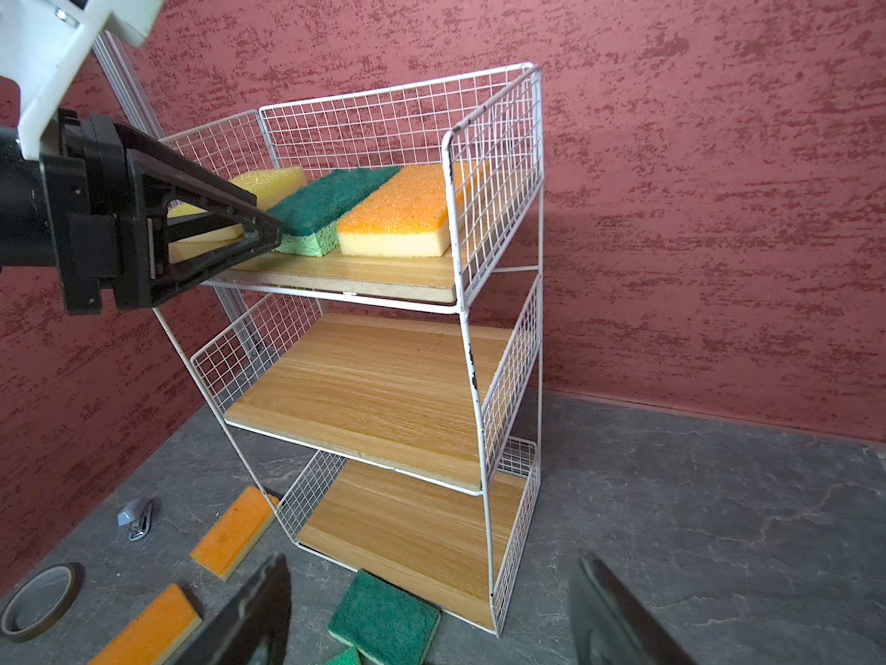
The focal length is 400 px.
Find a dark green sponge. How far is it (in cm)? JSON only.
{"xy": [385, 622], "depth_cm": 46.1}
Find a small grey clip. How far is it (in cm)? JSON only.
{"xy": [134, 516], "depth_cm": 62.1}
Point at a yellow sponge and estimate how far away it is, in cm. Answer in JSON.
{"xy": [222, 550], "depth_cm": 56.8}
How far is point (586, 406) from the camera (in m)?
0.68
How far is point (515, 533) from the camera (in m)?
0.50
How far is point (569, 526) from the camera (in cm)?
52.7
